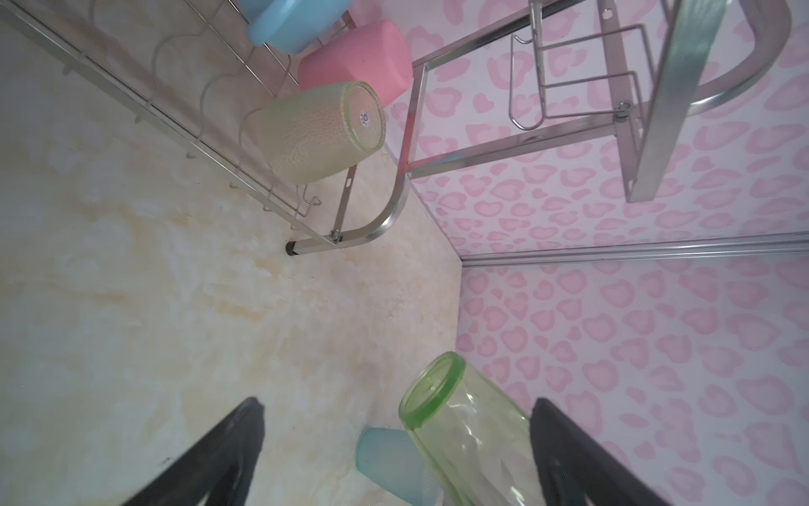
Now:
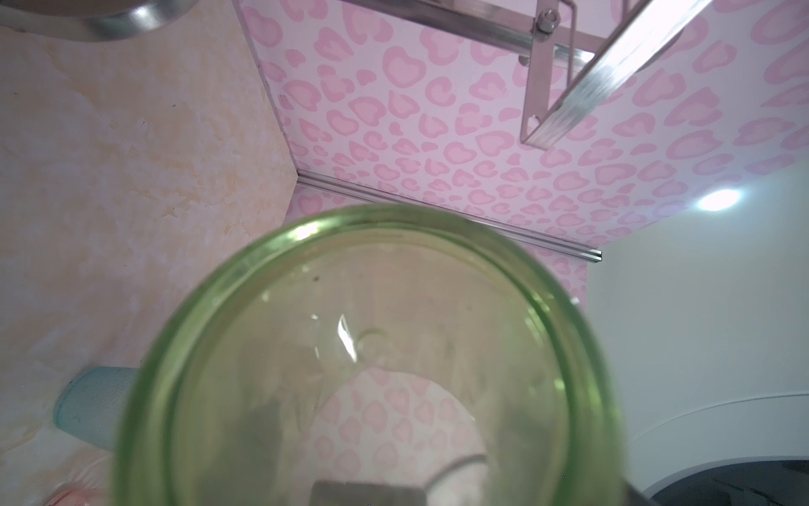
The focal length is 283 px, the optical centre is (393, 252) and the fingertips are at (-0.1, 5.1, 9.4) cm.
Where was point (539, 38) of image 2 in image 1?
[620, 121]
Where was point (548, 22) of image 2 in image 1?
[624, 110]
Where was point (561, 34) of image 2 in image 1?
[635, 110]
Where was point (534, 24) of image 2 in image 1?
[614, 115]
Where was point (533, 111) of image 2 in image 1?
[629, 176]
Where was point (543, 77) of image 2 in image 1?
[629, 148]
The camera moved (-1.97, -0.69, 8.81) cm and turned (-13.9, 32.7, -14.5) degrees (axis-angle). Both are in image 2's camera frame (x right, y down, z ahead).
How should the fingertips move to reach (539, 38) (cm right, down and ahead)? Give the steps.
Match in image 1: (620, 121)
Lens distortion: small
With the camera's turn undone = (620, 121) rotated by (13.9, -32.7, 14.5) degrees = (462, 111)
Parallax in x = 462 - 539 = -77 px
Pixels from centre = 462 - 393 = 69 px
Depth = (focal length * move right - pixels from centre * move ahead) / parallax = (283 * (-1.97) - 69 * 8.81) / (-77) = (-557.51 - 607.89) / (-77) = -1165.4 / (-77) = 15.1 cm
Right of the camera ≈ 7.8 cm
Down from the camera ≈ -10.7 cm
Offset = (right, down, depth) - fingertips = (7.8, -10.7, 15.1) - (-0.1, 5.1, 9.4) = (7.9, -15.8, 5.7) cm
Between the fingers? no
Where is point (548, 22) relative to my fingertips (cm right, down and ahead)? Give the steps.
Match in image 1: (624, 110)
Lens distortion: small
With the camera's turn undone = (624, 110) rotated by (13.9, -32.7, 14.5) degrees = (468, 103)
Parallax in y = 103 - 22 = 81 px
Pixels from centre = 103 - 252 = -149 px
Depth = (focal length * move down - pixels from centre * move ahead) / parallax = (283 * (-0.69) - (-149) * 8.81) / 81 = (-195.27 - (-1312.69)) / 81 = 1117.42 / 81 = 13.8 cm
Right of the camera ≈ 7.6 cm
Down from the camera ≈ -10.5 cm
Offset = (right, down, depth) - fingertips = (7.6, -10.5, 13.8) - (-0.1, 5.1, 9.4) = (7.7, -15.6, 4.4) cm
Between the fingers? no
